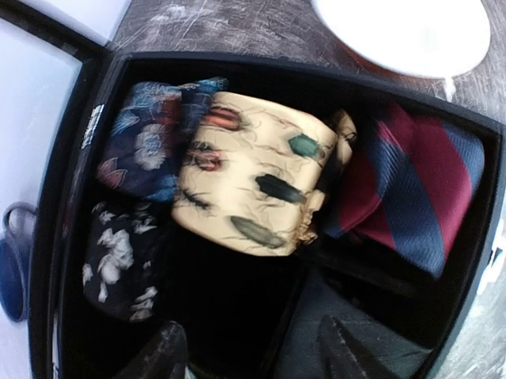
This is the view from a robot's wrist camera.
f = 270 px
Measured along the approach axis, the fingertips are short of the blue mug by 8.3 cm.
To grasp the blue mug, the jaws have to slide left.
